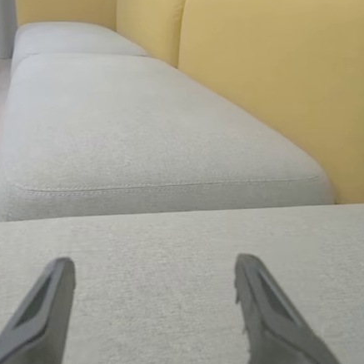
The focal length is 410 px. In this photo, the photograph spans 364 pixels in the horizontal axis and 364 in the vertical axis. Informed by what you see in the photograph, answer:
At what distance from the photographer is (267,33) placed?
3.270 feet

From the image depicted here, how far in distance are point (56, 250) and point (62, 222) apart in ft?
0.223

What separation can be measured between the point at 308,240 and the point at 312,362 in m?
0.345

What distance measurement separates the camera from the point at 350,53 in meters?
0.744

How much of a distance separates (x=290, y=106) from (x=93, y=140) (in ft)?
1.469

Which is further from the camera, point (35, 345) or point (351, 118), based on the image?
point (351, 118)

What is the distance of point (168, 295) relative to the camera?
30.0 cm

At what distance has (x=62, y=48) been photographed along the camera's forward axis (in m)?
1.641

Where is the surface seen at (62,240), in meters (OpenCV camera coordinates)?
(-0.112, 0.054, 0.368)

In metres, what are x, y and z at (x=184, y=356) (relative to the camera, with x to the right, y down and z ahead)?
(0.002, 0.110, 0.246)

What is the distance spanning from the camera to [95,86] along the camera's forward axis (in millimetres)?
986

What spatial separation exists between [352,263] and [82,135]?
1.523 ft

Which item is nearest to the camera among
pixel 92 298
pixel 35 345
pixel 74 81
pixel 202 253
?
pixel 35 345

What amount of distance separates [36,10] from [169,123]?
2.284 metres

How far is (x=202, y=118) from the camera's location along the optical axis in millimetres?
813

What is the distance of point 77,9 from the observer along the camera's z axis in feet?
8.674

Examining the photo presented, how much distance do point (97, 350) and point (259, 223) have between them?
0.238m

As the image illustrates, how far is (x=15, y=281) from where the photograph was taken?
0.989 ft

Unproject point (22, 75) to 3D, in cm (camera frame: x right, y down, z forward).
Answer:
(-45.1, -30.1, 116.1)

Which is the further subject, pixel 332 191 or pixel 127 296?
pixel 332 191

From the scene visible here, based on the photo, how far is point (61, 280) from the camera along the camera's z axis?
9.1cm

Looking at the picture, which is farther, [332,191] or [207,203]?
[332,191]

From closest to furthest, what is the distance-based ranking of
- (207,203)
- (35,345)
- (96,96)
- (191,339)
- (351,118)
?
(35,345)
(191,339)
(207,203)
(351,118)
(96,96)
